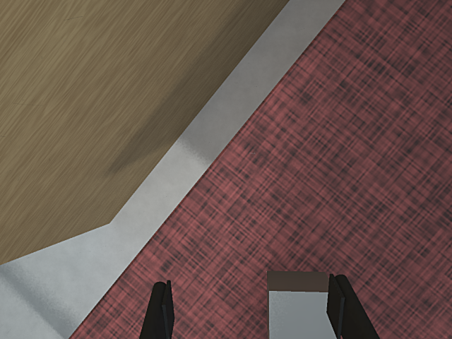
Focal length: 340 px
Input: How far in front of the tool tip does the cube at (298, 305) sit along the gripper's pointing direction, ignoring sideways offset? (Unit: cm)
Output: 4.0 centimeters
Input: How far back from the lens is the spot at pixel (405, 30)? (Unit: cm)
Output: 25.2 centimeters
Input: Along the approach axis only, how far from the fingertips to the spot at pixel (349, 280)? (Unit: cm)
Output: 7.7 centimeters
Input: Before approaching the cube at (298, 305), how far must I move horizontally and vertically to be lined up? (Unit: cm)
Output: Right: 3.5 centimeters, then down: 4.2 centimeters
Input: left/right + up/down from the tool axis to the spot at pixel (405, 30)
(Unit: cm)
Output: Right: 12.3 centimeters, then up: 12.2 centimeters
